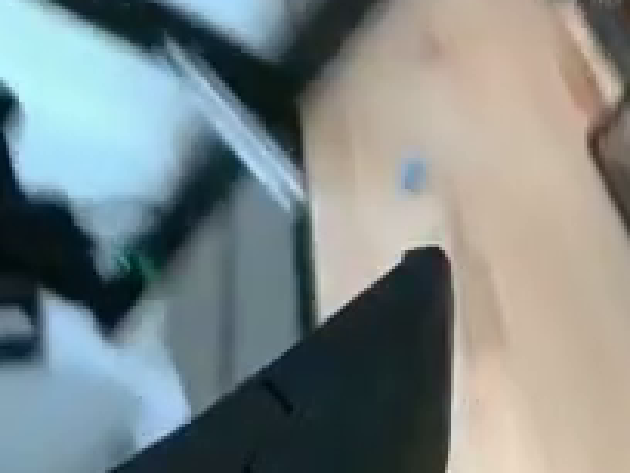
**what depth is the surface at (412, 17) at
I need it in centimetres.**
around 66.3 centimeters

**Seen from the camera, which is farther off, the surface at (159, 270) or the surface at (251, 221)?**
the surface at (159, 270)

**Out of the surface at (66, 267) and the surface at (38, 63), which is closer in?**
the surface at (66, 267)

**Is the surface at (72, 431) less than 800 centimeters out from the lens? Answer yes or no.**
yes

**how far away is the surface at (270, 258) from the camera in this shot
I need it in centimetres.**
around 70.4 centimeters

